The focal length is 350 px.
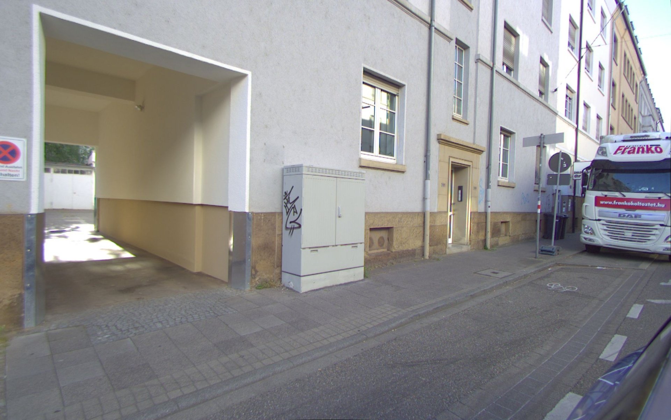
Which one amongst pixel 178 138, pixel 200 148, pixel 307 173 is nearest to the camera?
pixel 307 173

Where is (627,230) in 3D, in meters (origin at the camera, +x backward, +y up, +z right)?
(-10.16, -0.68, 8.68)

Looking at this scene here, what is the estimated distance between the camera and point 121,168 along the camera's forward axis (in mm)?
10039

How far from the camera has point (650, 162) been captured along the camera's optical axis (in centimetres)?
985

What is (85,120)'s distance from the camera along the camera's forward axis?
12184mm

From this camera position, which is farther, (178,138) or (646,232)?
(646,232)

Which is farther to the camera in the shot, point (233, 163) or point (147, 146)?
point (147, 146)

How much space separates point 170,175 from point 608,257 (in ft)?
38.6

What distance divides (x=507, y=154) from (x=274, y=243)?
10.5 meters

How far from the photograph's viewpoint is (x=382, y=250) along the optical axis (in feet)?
24.3

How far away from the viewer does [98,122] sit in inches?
488

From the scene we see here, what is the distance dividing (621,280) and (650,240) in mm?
4188

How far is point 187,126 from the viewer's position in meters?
6.44

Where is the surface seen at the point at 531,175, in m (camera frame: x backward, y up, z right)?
(-13.51, 1.13, 7.81)

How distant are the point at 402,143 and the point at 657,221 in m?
7.95

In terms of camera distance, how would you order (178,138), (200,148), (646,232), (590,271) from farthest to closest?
(646,232)
(590,271)
(178,138)
(200,148)

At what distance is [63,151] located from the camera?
3121cm

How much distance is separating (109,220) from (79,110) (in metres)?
3.96

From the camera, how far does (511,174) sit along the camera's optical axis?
1252cm

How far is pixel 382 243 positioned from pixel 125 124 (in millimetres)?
7718

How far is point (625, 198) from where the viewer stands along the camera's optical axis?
400 inches

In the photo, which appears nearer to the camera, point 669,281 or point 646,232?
point 669,281

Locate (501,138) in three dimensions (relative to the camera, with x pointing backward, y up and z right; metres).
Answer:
(-11.34, 2.11, 5.58)
